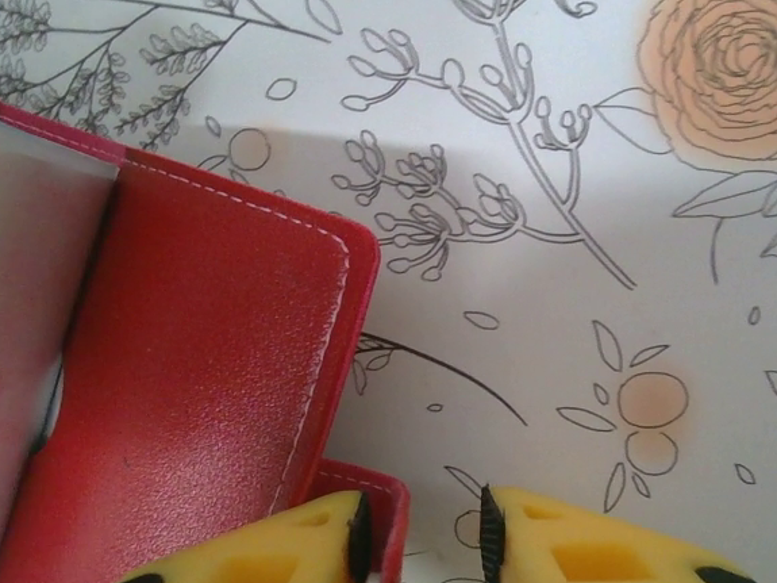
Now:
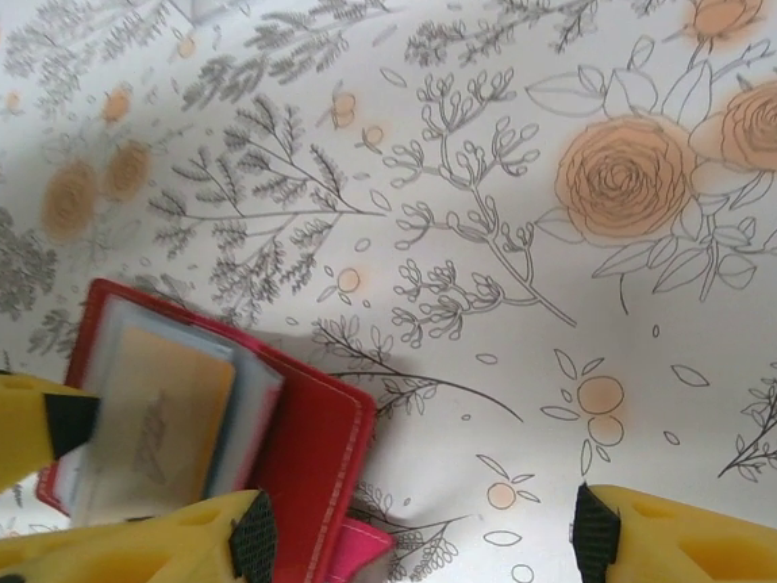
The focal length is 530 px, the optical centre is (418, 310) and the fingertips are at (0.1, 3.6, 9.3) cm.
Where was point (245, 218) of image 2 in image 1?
out of view
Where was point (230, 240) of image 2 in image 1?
[15, 31]
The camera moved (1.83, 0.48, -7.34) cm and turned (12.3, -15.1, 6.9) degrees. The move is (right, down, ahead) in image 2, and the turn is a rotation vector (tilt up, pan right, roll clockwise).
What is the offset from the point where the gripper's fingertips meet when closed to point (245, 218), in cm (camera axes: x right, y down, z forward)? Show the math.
In image 1: out of view, so can't triangulate
Depth ≈ 21.5 cm
Right of the camera = (x - centre x) · depth / focal length = (245 - 418) · 21.5 / 530 = -7.0 cm
Down from the camera = (y - centre y) · depth / focal length = (218 - 310) · 21.5 / 530 = -3.7 cm
From the fingertips = (right, down, depth) - fingertips = (-7.0, -3.7, 21.5) - (0.1, 3.6, 9.3) = (-7.1, -7.3, 12.2) cm
Between the fingers? no
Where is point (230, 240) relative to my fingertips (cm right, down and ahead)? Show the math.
In image 1: (15, 31)
Lens distortion: small
Corrected for the turn = (15, 31) rotated by (-12.3, 15.1, -6.9) degrees = (203, 223)
Shift in x = 203 - 230 = -27 px
Pixels from centre = 203 - 418 = -215 px
Depth = (focal length · move right - pixels from centre · move ahead) / shift = (530 · 1.83 - (-215) · (-7.34)) / (-27) = (969.9 - 1578.1) / (-27) = -608.2 / (-27) = 22.5 cm
Right of the camera = (x - centre x) · depth / focal length = (230 - 418) · 22.5 / 530 = -8.0 cm
Down from the camera = (y - centre y) · depth / focal length = (240 - 310) · 22.5 / 530 = -3.0 cm
From the fingertips = (right, down, depth) - fingertips = (-8.0, -3.0, 22.5) - (0.1, 3.6, 9.3) = (-8.1, -6.6, 13.2) cm
Between the fingers? no
